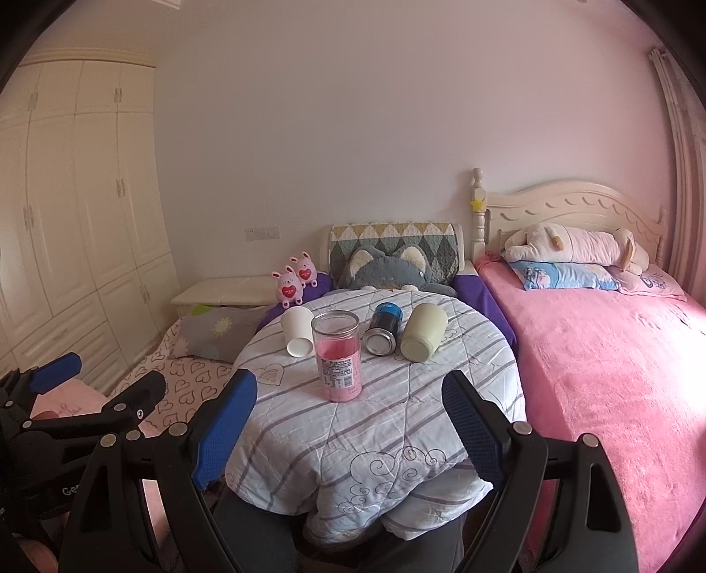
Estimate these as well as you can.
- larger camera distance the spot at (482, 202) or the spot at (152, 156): spot at (152, 156)
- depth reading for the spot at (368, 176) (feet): 5
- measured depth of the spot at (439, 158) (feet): 4
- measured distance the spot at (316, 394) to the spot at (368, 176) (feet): 4
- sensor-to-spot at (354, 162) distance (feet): 5
